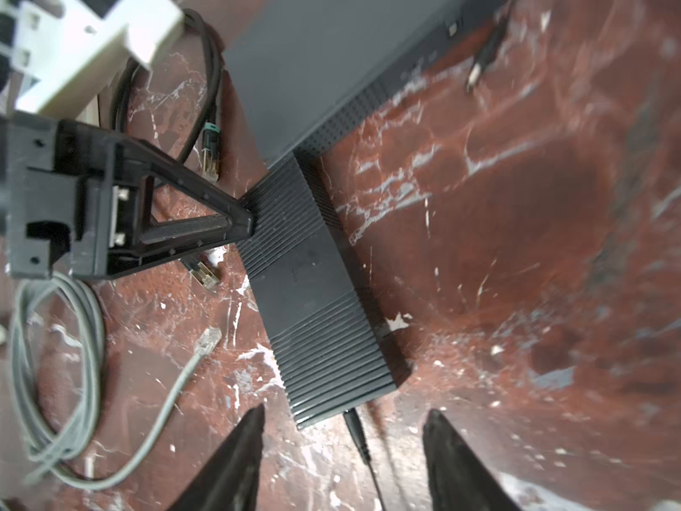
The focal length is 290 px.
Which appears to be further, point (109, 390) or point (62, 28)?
point (109, 390)

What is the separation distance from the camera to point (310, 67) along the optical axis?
0.18m

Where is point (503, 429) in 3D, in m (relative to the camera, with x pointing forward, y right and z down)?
(0.142, 0.081, 0.081)

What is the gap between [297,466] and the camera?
0.19 meters

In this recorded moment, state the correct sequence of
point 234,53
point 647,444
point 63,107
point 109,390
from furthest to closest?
point 109,390 > point 234,53 > point 63,107 > point 647,444

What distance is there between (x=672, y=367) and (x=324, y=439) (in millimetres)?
174

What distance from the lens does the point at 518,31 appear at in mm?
152

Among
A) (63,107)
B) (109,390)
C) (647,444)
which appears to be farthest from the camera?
(109,390)

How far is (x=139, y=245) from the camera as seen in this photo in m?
0.15

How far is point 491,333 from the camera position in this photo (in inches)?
5.79

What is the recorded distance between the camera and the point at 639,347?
0.402 ft

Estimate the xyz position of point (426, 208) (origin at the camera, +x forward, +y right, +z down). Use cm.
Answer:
(16.7, 4.9, -2.5)

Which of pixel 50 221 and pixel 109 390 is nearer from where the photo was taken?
pixel 50 221

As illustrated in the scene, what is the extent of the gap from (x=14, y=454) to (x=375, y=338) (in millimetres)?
555

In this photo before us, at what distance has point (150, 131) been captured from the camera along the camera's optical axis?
29.5 cm

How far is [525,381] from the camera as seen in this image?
13.9 centimetres

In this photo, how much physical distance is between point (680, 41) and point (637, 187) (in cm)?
6.0

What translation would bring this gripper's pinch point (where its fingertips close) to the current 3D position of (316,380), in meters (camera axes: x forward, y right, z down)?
(0.065, -0.012, 0.014)

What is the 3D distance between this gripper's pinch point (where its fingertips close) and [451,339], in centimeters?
8.7

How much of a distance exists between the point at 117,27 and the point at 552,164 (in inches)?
8.56

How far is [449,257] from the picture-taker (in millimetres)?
159

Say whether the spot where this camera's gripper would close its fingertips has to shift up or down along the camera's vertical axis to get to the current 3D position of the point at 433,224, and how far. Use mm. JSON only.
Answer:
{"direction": "up", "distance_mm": 68}

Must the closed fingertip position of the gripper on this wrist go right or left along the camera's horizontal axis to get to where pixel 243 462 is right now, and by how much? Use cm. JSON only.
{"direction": "left", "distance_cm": 2.4}

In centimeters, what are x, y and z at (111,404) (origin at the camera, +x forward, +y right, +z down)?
(29.0, -23.2, 14.2)

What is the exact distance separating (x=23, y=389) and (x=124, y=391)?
0.20 m

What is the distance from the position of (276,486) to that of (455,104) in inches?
10.07

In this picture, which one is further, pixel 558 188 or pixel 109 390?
pixel 109 390
